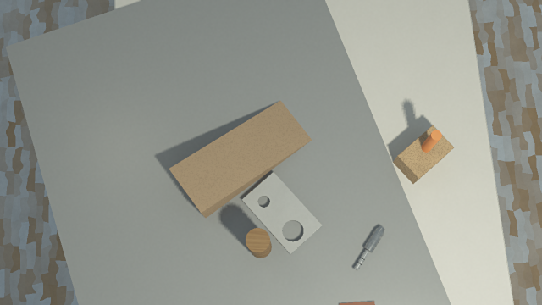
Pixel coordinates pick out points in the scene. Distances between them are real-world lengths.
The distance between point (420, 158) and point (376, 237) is 4.6 inches.
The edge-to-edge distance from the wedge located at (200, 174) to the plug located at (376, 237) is 5.7 inches.
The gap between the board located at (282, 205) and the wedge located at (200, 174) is 0.2 inches.
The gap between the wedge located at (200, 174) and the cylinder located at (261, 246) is 2.3 inches.
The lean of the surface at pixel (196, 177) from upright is 74°.
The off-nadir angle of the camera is 14°.
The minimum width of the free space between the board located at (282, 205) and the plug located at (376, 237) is 2.4 inches.
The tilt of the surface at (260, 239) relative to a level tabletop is 0°.
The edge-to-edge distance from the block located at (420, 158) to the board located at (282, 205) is 5.1 inches.
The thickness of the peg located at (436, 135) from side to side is 0.5 inches.
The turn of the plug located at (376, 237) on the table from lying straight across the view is 56°.
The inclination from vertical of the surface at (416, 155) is 90°.
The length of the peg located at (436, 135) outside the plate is 2.4 inches.
